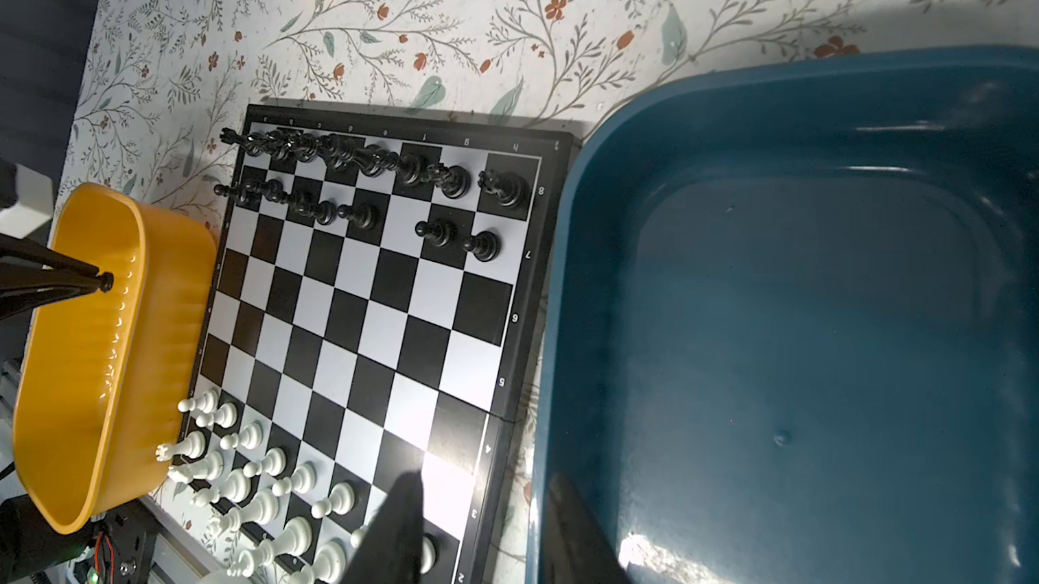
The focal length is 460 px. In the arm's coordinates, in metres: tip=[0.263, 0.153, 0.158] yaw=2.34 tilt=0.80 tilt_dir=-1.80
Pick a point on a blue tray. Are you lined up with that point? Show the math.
Blue tray: pixel (854, 393)
Going straight down, the gripper lands at: (627, 400)
Error right in the image ~ 0.087 m
Error up in the image ~ 0.008 m
Image right, in the arm's axes = (cos(yaw), sin(yaw)) = (cos(2.34), sin(2.34)) = (-0.696, 0.718)
Image up, in the arm's axes = (-sin(yaw), cos(yaw)) = (-0.718, -0.696)
Move = error right * image right + error up * image up = 0.087 * (-0.696, 0.718) + 0.008 * (-0.718, -0.696) = (-0.066, 0.057) m
Goal = tip + move = (0.263, 0.153) + (-0.066, 0.057) = (0.197, 0.210) m
Length of the move = sqrt((-0.066)**2 + 0.057**2) = 0.087 m
Lined up (within 0.02 m)? 0.087 >= 0.02, so no
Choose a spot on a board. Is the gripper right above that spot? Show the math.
Board: pixel (368, 339)
Going straight down, the gripper lands at: (627, 400)
Error right in the image ~ -0.153 m
Error up in the image ~ 0.024 m
Image right, in the arm's axes = (cos(yaw), sin(yaw)) = (cos(2.34), sin(2.34)) = (-0.696, 0.718)
Image up, in the arm's axes = (-sin(yaw), cos(yaw)) = (-0.718, -0.696)
Move = error right * image right + error up * image up = -0.153 * (-0.696, 0.718) + 0.024 * (-0.718, -0.696) = (0.089, -0.127) m
Goal = tip + move = (0.263, 0.153) + (0.089, -0.127) = (0.352, 0.026) m
Length of the move = sqrt(0.089**2 + (-0.127)**2) = 0.155 m
Lined up (within 0.02 m)? 0.155 >= 0.02, so no
